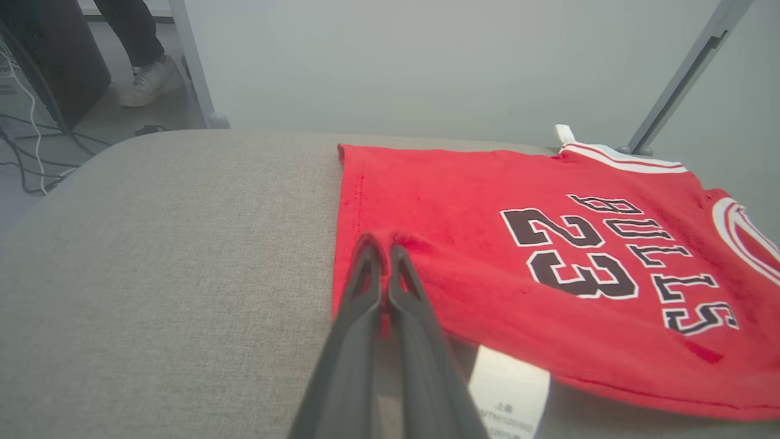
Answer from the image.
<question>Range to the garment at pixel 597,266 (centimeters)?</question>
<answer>The depth is 22.4 centimeters.</answer>
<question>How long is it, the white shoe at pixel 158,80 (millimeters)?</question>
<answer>253 millimeters.</answer>
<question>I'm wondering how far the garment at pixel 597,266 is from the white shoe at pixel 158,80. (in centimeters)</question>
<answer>It comes to 158.3 centimeters.</answer>
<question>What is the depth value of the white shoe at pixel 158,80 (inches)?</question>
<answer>Looks like 47.1 inches.</answer>
